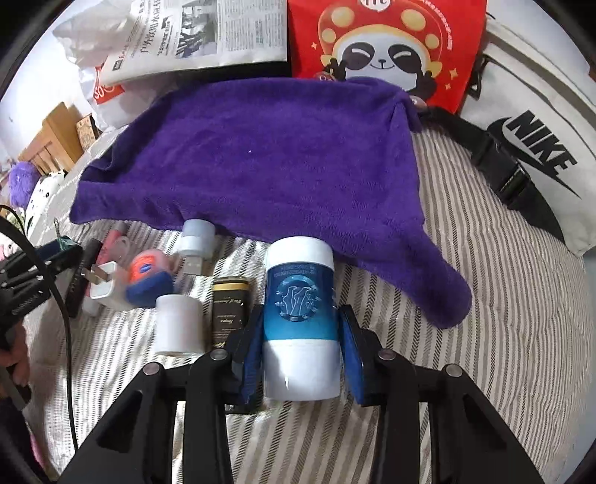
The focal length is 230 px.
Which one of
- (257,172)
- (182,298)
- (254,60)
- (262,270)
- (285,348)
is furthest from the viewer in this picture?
(254,60)

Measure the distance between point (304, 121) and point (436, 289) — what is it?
204mm

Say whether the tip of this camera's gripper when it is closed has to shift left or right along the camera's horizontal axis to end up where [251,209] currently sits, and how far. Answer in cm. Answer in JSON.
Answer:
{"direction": "left", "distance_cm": 2.8}

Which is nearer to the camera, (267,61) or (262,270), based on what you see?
(262,270)

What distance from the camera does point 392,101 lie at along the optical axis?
0.619 feet

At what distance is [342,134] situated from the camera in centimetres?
20.0

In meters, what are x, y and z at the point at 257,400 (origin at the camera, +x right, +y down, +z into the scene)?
(-0.024, 0.079, 0.103)

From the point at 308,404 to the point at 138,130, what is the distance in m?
0.346

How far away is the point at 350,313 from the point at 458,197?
0.516 ft

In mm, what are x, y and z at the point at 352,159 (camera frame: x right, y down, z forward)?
(43, -80, 182)

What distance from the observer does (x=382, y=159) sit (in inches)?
7.05

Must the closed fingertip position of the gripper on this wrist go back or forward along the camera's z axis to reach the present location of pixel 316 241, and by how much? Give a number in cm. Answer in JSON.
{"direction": "back", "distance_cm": 1.9}

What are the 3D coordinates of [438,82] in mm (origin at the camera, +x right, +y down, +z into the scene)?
(165, -207, 183)

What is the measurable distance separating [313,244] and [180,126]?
26.2cm

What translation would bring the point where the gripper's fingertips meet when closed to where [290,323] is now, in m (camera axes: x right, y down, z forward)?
(-0.006, -0.007, -0.036)

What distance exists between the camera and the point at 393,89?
188 mm

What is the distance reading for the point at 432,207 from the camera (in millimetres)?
162

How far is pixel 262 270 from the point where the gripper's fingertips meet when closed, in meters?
0.037

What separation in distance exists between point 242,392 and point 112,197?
19.4 cm

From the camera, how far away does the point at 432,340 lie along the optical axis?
0.113 meters

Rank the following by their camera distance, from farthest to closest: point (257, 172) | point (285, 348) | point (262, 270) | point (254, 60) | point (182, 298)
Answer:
1. point (254, 60)
2. point (257, 172)
3. point (262, 270)
4. point (182, 298)
5. point (285, 348)

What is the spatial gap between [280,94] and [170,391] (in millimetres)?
295

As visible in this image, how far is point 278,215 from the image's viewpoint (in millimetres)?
118

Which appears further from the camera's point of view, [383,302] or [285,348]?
[383,302]

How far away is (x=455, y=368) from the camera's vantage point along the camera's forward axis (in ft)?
0.203

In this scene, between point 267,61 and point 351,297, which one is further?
point 267,61

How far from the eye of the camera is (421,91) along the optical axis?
20.2 centimetres
